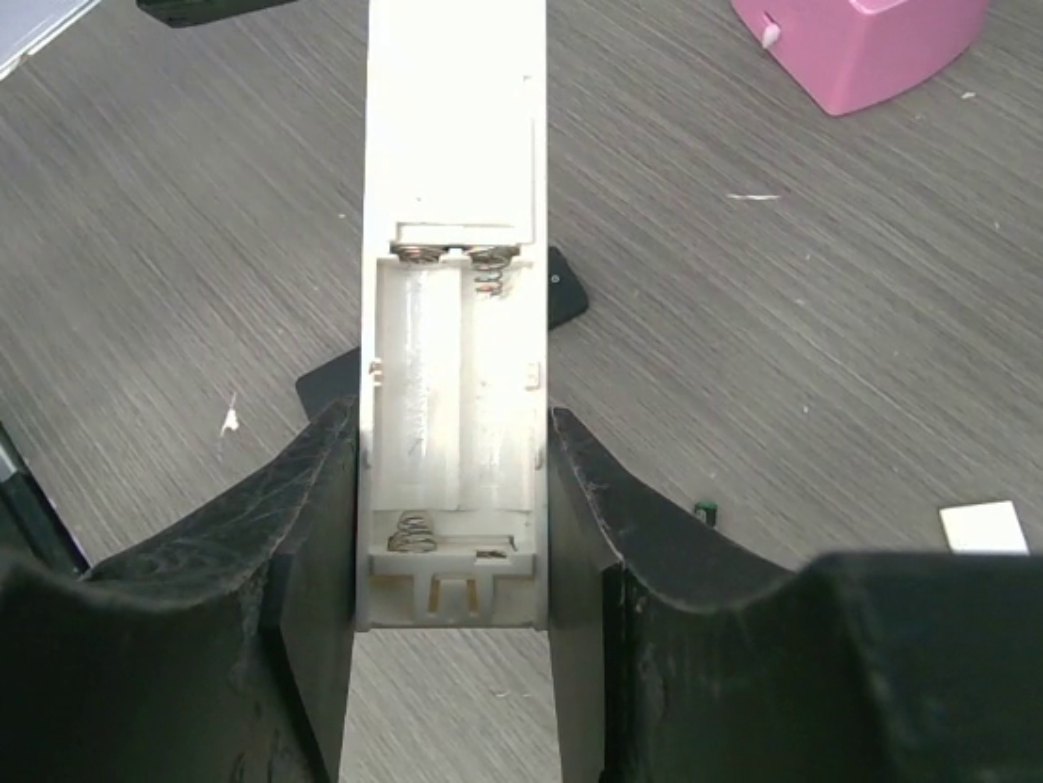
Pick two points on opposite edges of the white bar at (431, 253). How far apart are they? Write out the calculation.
True size ~ 2.8 cm
Endpoints: (365, 253), (545, 254)
Apparent size = sqrt((545 - 365)**2 + (254 - 253)**2) = 180 px
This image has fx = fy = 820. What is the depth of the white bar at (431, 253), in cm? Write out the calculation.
Distance = focal length * true size / apparent size = 820 * 2.8 / 180 = 12.8 cm
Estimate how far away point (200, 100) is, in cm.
51.2
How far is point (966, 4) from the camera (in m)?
0.40
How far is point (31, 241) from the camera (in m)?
0.49
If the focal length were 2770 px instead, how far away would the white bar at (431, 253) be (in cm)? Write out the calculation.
Distance = focal length * true size / apparent size = 2770 * 2.8 / 180 = 43.1 cm
